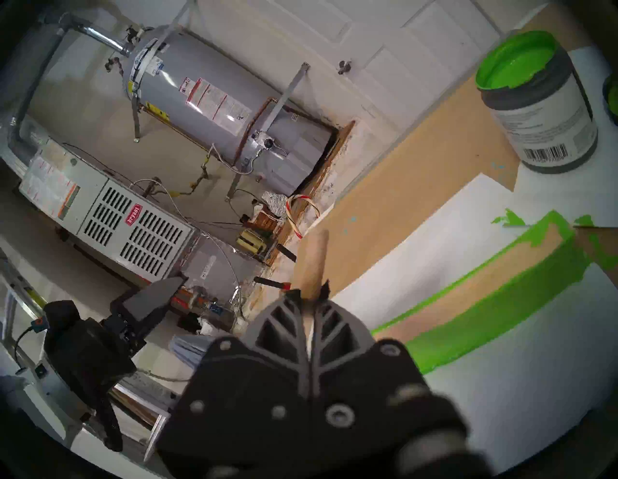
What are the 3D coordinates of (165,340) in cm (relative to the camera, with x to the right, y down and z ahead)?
(-80.5, 61.3, 124.1)

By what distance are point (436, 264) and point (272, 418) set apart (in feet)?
0.581

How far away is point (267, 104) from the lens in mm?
1433

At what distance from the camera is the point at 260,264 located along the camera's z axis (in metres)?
1.517

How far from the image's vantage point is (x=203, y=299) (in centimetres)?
140.0

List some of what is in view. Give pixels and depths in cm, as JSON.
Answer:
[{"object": "bare tan stretch", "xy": [485, 291], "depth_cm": 10.4}]

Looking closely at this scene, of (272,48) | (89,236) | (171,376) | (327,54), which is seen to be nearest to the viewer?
(89,236)

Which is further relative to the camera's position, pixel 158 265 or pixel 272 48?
pixel 272 48

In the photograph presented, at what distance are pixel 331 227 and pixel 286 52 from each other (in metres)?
1.447

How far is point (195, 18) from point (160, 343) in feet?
6.845

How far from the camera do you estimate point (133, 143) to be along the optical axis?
1.735 metres

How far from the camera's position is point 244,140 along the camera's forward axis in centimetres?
147.7

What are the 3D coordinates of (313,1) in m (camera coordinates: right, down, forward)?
(0.035, -1.143, 0.965)

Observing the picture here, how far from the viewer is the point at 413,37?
0.912 m

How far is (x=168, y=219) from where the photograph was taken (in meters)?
1.176

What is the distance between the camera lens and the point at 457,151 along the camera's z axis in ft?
0.775

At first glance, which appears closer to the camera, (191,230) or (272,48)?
(191,230)

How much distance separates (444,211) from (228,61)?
1.835 m
